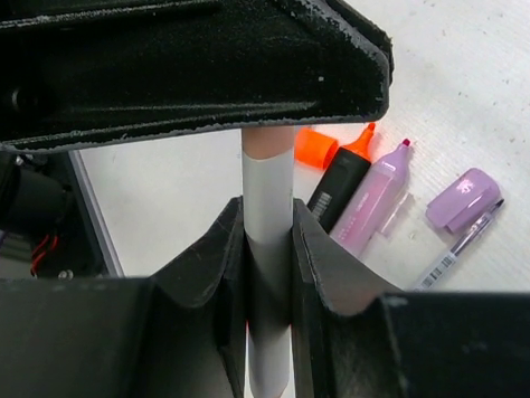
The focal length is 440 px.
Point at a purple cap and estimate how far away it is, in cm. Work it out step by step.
Position in the image: (460, 205)
Endpoints: (435, 226), (491, 178)
Apparent size = sqrt((491 - 435)**2 + (226 - 178)**2) = 74 px
Real size ~ 4.5 cm
Distance from the camera = focal length * real size / apparent size = 440 * 4.5 / 74 = 26.8 cm
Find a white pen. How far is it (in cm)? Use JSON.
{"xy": [437, 271], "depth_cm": 26.2}
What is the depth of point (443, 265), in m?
0.262
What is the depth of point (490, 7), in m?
0.326
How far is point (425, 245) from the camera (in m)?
0.279
